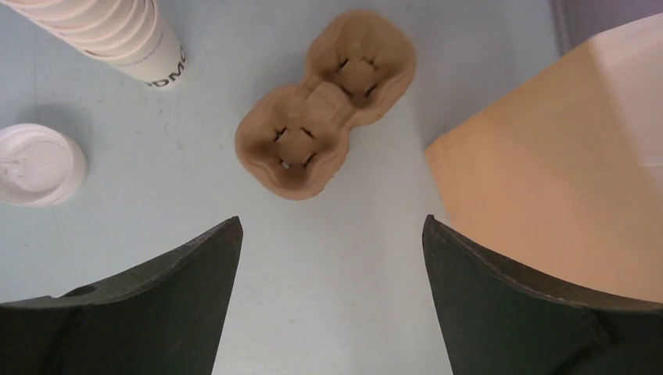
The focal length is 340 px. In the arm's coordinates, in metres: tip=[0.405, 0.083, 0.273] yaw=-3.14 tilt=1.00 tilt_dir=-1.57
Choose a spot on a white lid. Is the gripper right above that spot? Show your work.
White lid: pixel (40, 158)
Going straight down, the gripper lands at: (330, 224)
Offset right in the image ~ -0.332 m
Offset up in the image ~ 0.075 m
Image right, in the arm's axes = (cos(yaw), sin(yaw)) = (cos(-3.14), sin(-3.14)) = (-1.000, -0.002)
Image up, in the arm's axes = (-sin(yaw), cos(yaw)) = (0.002, -1.000)
Move = offset right * image right + offset up * image up = -0.332 * (-1.000, -0.002) + 0.075 * (0.002, -1.000) = (0.332, -0.074) m
New position = tip + move = (0.405, 0.083) + (0.332, -0.074) = (0.737, 0.009) m
Length of the move = sqrt(0.332**2 + (-0.074)**2) = 0.340 m
Lined up (within 0.02 m)? 0.340 >= 0.02, so no
